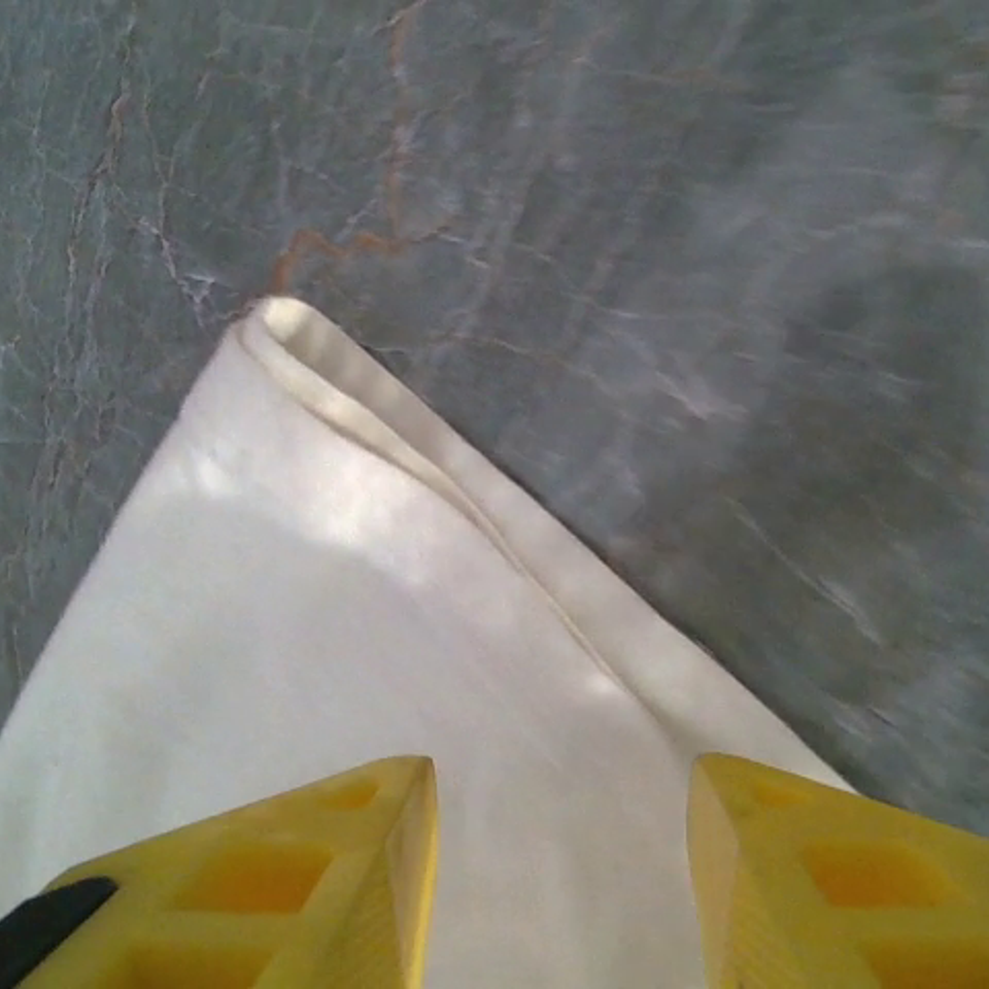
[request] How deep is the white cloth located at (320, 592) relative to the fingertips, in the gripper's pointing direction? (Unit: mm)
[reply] Around 68 mm to go.
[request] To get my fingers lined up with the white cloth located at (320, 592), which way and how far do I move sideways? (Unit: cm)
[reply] 4.9 cm to the left.
